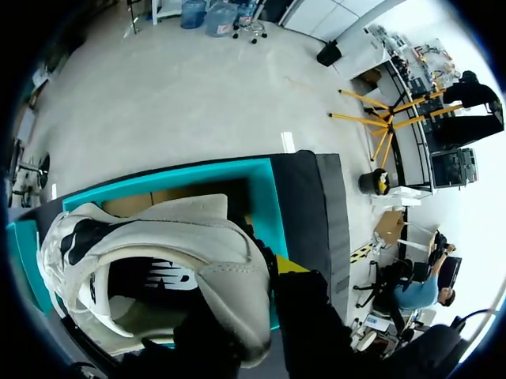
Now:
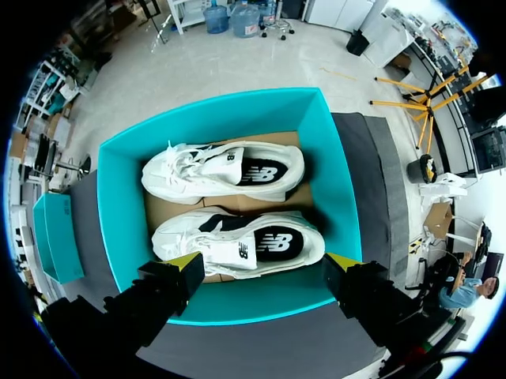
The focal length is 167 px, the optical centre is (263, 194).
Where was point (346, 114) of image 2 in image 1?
[297, 153]
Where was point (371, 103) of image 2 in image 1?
[330, 115]
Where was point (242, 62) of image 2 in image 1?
[207, 64]
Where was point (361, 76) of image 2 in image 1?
[325, 88]
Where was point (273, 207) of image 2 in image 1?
hidden
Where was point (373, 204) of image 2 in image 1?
[313, 239]
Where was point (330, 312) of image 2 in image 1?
hidden
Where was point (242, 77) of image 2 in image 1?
[204, 81]
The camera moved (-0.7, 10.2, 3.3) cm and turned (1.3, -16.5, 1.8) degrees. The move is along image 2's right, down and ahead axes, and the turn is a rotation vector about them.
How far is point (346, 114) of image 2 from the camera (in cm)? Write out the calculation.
Match in image 1: (297, 153)
Lens distortion: too large to triangulate
Depth by eye: about 34.7 cm
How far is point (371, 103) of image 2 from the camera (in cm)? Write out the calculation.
Match in image 1: (330, 115)
Lens distortion: too large to triangulate
Depth by eye: about 120.2 cm
